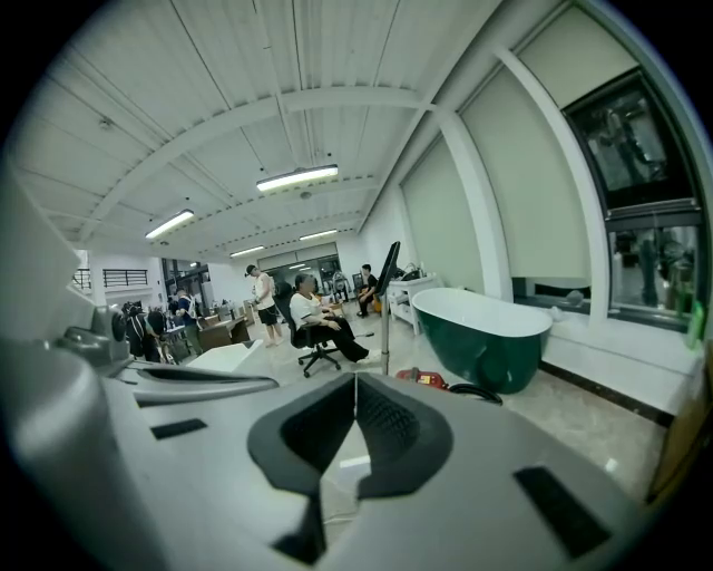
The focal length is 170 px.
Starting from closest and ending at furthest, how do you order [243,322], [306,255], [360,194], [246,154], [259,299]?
[246,154], [243,322], [259,299], [360,194], [306,255]

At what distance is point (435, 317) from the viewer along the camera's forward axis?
130.1cm

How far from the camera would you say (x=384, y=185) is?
10.518ft

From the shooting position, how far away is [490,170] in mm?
1149

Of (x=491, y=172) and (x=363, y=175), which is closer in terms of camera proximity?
(x=491, y=172)

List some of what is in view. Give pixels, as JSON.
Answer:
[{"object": "red vacuum cleaner", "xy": [423, 380]}, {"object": "green bathtub", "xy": [485, 329]}]

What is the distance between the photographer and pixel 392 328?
9.011ft

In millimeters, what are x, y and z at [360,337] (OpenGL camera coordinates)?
(33, -804, -2654)

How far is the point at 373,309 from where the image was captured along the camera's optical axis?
4045mm

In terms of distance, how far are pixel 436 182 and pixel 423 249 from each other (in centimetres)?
109.1

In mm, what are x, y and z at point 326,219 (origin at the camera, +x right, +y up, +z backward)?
(-898, 1963, -4565)

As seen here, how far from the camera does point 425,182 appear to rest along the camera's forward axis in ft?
7.192

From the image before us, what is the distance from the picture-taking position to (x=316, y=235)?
179.85 inches

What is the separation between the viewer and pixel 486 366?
0.945 metres

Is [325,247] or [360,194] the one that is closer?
[360,194]

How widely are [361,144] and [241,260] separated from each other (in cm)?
440.2

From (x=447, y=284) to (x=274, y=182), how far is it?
2.852 m

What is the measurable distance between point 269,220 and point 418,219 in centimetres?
347.5
